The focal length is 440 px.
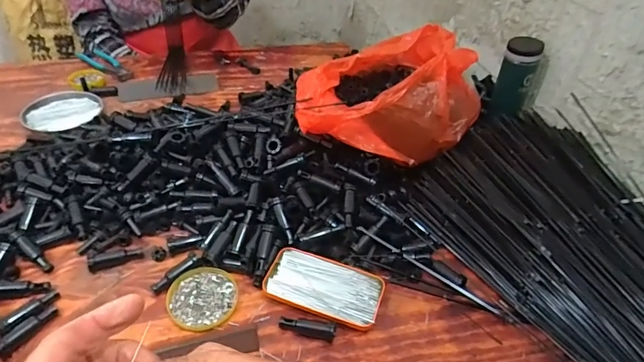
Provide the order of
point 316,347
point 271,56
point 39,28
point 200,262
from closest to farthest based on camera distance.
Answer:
1. point 316,347
2. point 200,262
3. point 271,56
4. point 39,28

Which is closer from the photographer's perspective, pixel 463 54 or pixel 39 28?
pixel 463 54

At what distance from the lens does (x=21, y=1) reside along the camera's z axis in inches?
54.35

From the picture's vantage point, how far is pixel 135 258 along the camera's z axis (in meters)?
0.587

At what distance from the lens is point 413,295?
22.23 inches

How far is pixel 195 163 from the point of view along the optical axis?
671 millimetres

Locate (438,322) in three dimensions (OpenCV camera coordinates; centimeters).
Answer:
(14.5, 17.5, 54.1)

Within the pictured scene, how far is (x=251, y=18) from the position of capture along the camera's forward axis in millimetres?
1905

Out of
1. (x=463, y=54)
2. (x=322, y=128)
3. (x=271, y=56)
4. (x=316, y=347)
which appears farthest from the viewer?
(x=271, y=56)

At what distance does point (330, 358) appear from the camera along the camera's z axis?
500 mm

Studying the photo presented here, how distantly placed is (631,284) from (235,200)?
52.1 centimetres

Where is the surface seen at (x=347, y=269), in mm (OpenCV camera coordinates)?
(33, 115, 570)

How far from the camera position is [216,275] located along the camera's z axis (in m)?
0.565

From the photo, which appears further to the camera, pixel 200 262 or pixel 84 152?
pixel 84 152

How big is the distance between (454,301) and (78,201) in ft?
1.756

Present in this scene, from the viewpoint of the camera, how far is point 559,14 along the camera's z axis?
74.9 centimetres

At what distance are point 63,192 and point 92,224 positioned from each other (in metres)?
0.075

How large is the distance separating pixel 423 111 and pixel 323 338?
354 mm

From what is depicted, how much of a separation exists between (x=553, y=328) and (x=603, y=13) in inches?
18.96

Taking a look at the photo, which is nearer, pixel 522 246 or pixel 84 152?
pixel 522 246

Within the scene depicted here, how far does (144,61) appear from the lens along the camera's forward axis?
3.348 feet

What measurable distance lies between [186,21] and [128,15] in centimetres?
15.1

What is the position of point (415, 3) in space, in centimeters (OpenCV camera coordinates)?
(27.4, -52.2, 127.8)
